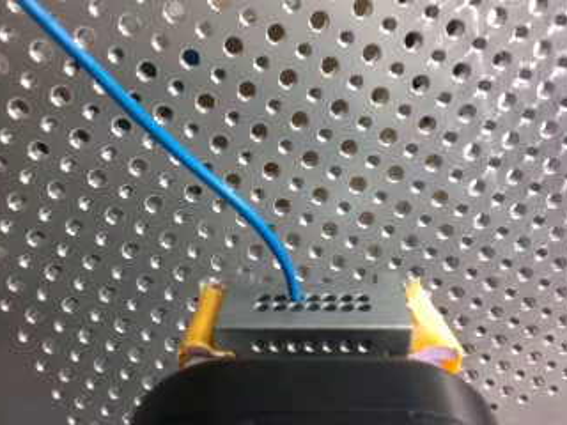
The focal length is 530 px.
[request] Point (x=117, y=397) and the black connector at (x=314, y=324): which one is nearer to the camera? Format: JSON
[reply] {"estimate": "black connector at (x=314, y=324)"}
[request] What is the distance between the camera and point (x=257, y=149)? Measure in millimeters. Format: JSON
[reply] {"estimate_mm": 261}
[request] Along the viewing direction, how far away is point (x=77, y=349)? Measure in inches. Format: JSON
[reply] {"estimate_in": 11.6}
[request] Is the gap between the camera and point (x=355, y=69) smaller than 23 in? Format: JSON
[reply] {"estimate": true}
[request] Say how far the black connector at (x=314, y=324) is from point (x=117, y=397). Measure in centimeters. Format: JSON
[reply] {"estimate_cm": 24.0}
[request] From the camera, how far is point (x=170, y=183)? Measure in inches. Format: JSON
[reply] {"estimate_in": 10.5}
